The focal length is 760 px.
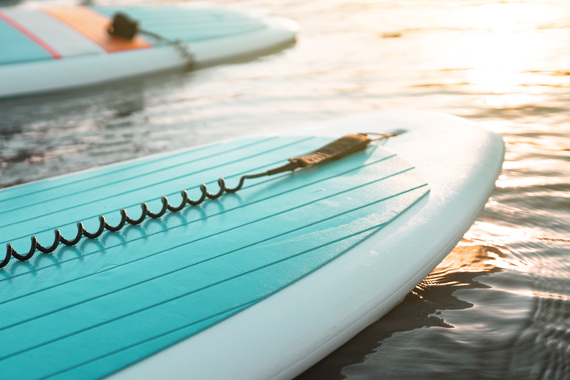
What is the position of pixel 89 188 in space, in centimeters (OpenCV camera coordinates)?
(-83, 0, 312)

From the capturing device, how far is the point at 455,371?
2643 millimetres

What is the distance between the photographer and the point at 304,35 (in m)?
7.91

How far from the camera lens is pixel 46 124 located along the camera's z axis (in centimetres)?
536

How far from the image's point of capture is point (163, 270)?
245 cm

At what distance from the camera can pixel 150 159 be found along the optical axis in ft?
11.5

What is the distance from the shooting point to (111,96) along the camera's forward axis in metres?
5.98

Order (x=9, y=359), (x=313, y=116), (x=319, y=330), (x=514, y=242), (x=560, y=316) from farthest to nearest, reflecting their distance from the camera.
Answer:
1. (x=313, y=116)
2. (x=514, y=242)
3. (x=560, y=316)
4. (x=319, y=330)
5. (x=9, y=359)

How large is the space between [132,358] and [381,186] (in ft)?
4.68

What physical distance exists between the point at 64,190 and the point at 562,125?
333 cm

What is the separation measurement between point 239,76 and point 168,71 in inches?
24.7

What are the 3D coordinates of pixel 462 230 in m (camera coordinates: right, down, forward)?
(0.70, 0.16, 3.14)

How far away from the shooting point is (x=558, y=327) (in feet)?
9.45

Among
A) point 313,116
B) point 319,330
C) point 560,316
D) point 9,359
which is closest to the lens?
point 9,359

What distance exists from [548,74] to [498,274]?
341 centimetres

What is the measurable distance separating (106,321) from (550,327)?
1625 mm

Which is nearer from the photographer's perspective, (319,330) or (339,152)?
(319,330)

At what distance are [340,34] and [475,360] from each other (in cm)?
565

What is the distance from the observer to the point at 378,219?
2.92 metres

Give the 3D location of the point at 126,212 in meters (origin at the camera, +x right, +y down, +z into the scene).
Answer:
(-0.60, 0.09, 2.84)

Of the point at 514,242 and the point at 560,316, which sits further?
the point at 514,242

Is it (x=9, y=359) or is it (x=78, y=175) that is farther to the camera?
(x=78, y=175)

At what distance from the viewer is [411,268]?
111 inches
